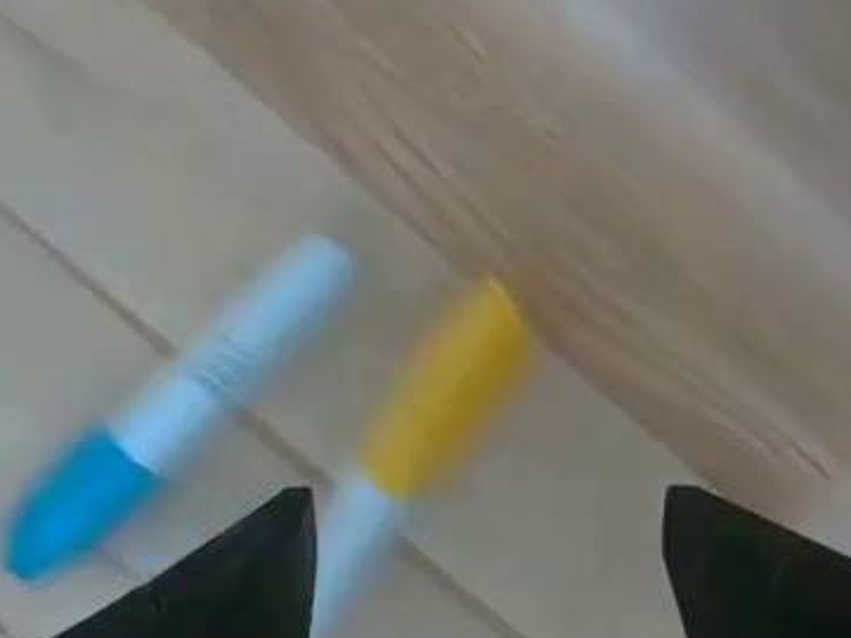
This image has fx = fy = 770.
**How far is it, along the gripper's heading, from the fingertips to the blue-capped marker at 112,471 in centimetres? Tell me briefly.**
Looks like 2.2 cm.

**Aligning with the orange-yellow cap at 464,374. Lateral correction? Vertical correction in centimetres? Answer in a sentence.**
I'd say 0.3 cm left and 1.3 cm up.

**Is my end effector aligned on the blue-capped marker at 112,471 inside 3.4 cm? True or false?**
False.

**If the hand keeps moving straight where it points, how far until the fingertips are level with the orange-yellow cap at 464,374 in centimetres? Tell me briefly.**
About 1.8 cm along the axis.

